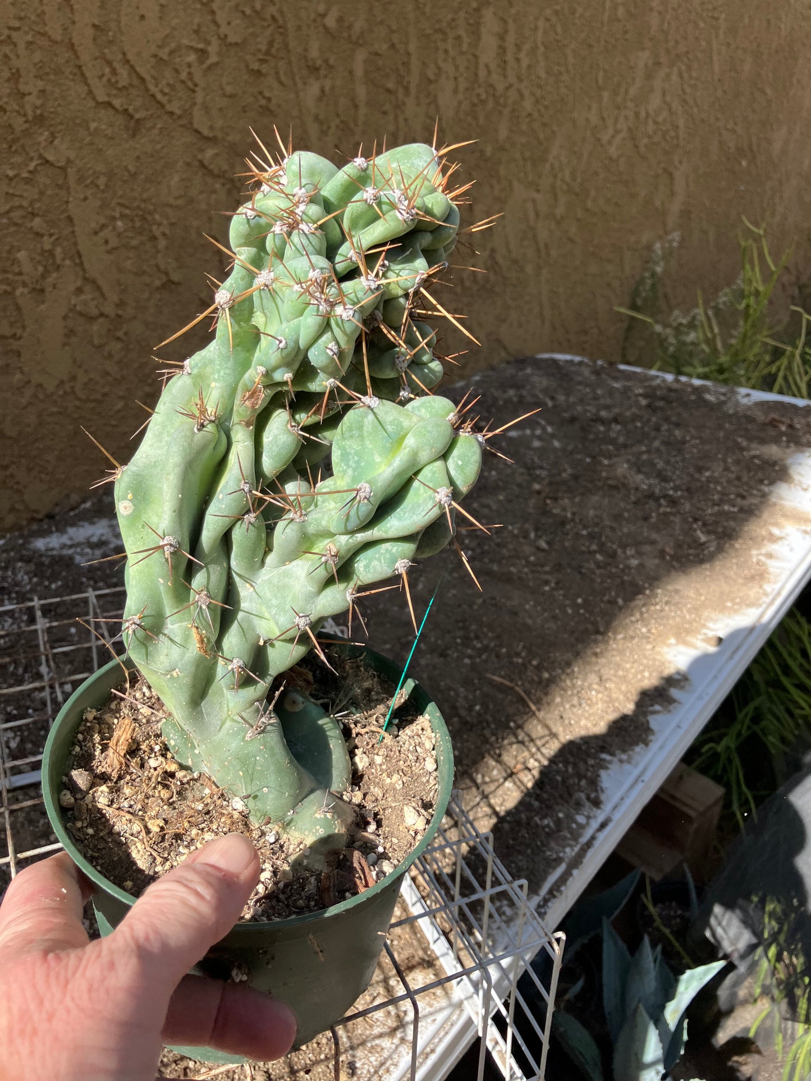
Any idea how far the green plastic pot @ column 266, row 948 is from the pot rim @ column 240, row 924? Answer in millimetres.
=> It comes to 19 millimetres.
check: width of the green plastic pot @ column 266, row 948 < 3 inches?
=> No
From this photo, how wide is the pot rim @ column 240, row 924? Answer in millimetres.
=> 149 millimetres wide.
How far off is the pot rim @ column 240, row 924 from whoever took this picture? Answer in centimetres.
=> The depth is 37 centimetres.
